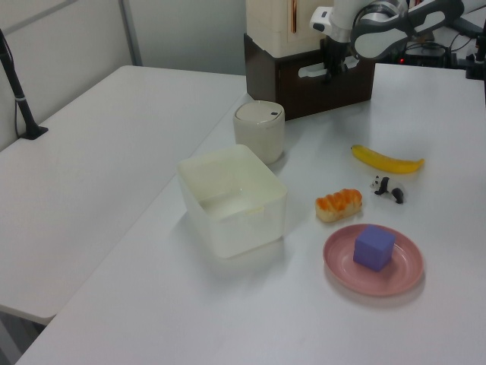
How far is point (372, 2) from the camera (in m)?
1.11
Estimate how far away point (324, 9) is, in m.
1.23
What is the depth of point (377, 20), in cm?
105.9
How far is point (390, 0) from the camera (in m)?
1.09
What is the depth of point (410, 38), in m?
1.03
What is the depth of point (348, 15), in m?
1.14
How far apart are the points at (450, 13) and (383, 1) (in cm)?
18.8
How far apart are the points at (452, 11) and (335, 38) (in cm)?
32.6
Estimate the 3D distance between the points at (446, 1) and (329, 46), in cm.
36.3
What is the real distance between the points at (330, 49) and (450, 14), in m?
0.36
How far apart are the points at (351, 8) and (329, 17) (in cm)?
9.6
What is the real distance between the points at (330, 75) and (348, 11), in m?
0.28
